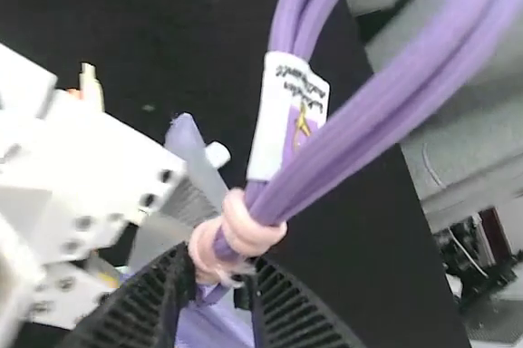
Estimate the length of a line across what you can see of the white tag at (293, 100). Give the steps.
Real size ≈ 2.8 cm
Edges: (283, 163), (300, 59)
Size in the image = √((300 − 283)² + (163 − 59)²) = 105 px
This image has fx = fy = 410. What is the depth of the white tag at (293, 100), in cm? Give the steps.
Distance from the camera = focal length × real size / size in the image = 410 × 2.8 / 105 = 10.9 cm
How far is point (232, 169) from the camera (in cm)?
40.5
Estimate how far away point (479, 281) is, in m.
1.504
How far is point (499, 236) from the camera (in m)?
1.607
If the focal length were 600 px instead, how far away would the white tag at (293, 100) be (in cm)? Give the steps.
Distance from the camera = focal length × real size / size in the image = 600 × 2.8 / 105 = 16.0 cm
